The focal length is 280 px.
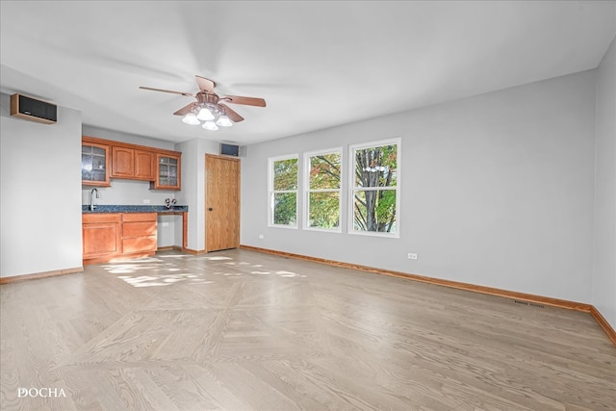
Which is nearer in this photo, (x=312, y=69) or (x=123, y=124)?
(x=312, y=69)

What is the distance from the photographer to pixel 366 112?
4.52 m

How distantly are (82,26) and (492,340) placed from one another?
14.5 ft

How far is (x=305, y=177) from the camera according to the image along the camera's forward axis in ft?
19.2

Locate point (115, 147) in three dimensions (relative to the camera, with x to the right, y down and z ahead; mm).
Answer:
(-3946, -1181, 5711)

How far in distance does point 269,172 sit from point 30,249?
424 centimetres

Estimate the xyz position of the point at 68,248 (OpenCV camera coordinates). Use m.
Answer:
(-3.77, 0.68, 4.40)

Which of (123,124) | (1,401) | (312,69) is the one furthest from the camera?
(123,124)

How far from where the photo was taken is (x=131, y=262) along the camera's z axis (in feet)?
17.4

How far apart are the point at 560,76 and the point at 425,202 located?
210 cm

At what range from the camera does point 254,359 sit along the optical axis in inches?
81.1

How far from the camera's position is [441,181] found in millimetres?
4102

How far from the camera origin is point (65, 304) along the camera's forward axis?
3.08 meters

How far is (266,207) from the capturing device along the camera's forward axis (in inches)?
258

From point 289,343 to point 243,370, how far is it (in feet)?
1.59

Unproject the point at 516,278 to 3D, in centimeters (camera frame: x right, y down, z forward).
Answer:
(260, 91, 348)

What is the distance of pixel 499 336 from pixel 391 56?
9.29ft

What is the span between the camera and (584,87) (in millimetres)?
3127

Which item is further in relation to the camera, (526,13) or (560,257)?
(560,257)

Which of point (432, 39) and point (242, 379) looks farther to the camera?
point (432, 39)

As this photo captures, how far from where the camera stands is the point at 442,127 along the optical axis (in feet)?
13.5

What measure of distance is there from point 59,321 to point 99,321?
0.39 meters

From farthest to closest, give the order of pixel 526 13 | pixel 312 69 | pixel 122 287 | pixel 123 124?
pixel 123 124
pixel 122 287
pixel 312 69
pixel 526 13
